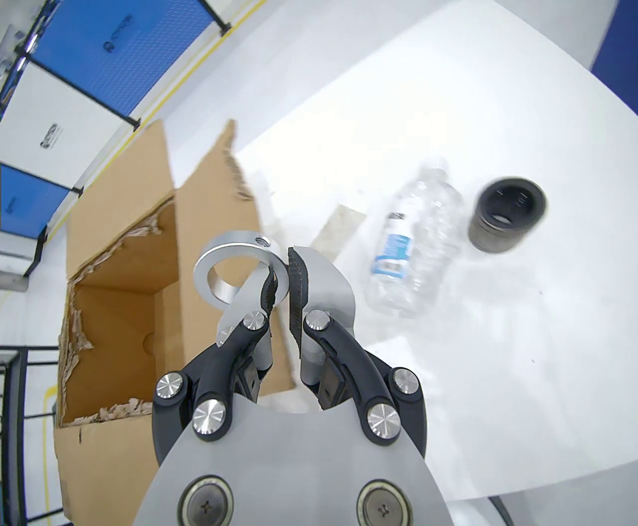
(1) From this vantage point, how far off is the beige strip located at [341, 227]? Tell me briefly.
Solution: I'd say 35 cm.
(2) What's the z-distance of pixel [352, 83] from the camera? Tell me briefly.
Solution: 40 cm, roughly.
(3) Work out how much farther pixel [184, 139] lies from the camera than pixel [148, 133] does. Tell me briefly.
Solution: Pixel [184, 139] sits 177 cm further back.
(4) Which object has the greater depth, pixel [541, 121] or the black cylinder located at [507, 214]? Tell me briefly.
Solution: I think pixel [541, 121].
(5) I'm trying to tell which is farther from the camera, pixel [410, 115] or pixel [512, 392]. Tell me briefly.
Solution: Pixel [410, 115] sits farther back.
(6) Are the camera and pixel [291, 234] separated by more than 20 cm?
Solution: yep
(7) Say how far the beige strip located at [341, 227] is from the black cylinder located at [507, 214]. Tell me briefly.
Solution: Approximately 19 cm.
